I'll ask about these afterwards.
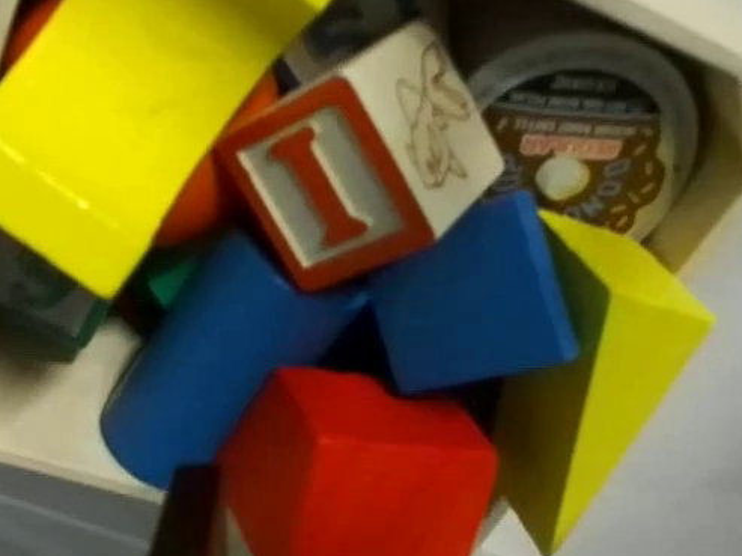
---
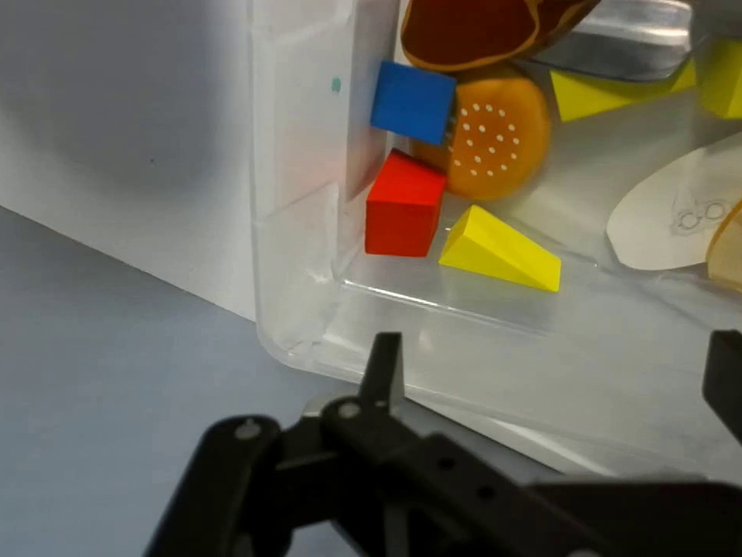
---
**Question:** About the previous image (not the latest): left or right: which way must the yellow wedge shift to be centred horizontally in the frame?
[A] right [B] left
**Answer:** B

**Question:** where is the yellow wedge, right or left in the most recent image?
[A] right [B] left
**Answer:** A

